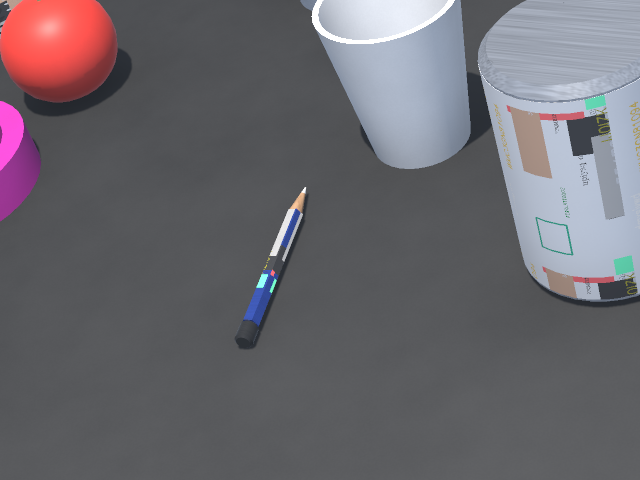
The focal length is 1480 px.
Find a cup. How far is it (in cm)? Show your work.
Position in the image: (401, 74)
Endpoints: (343, 86), (466, 76)
Span in pixels = sqrt((466 - 343)^2 + (86 - 76)^2) = 123 px
Real span ≈ 5.7 cm
Depth = focal length * real span / span in pixels = 1480 * 5.7 / 123 = 68.6 cm
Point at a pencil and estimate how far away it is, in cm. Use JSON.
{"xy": [270, 274], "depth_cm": 66.1}
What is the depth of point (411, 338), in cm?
61.9
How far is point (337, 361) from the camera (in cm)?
62.0
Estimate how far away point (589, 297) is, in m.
0.600
